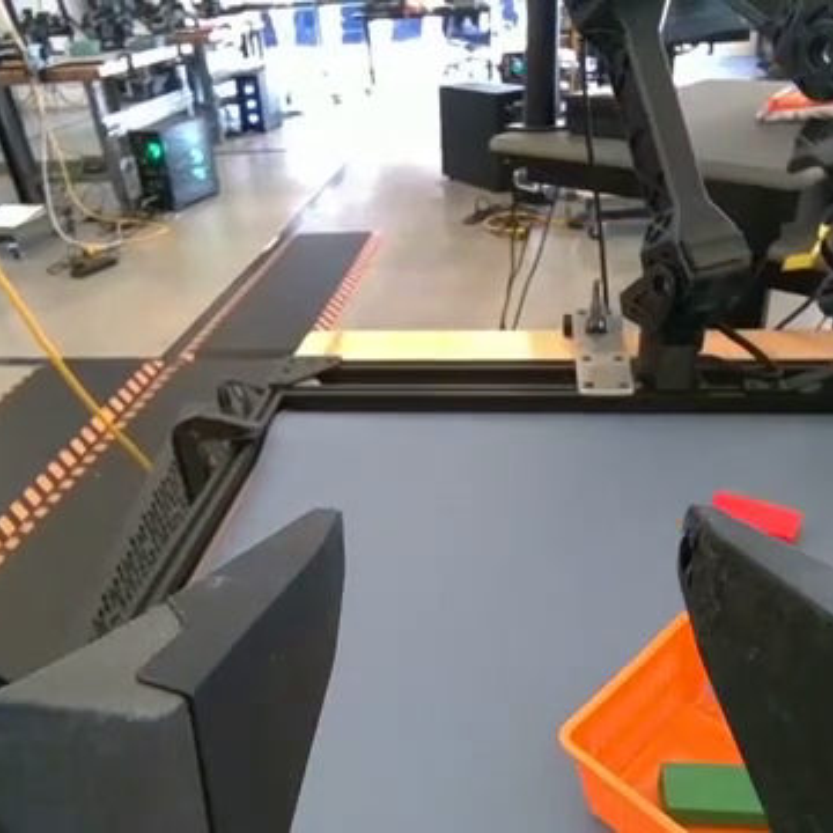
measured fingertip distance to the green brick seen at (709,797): 316mm
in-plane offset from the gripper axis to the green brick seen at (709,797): 117mm right, 234mm down
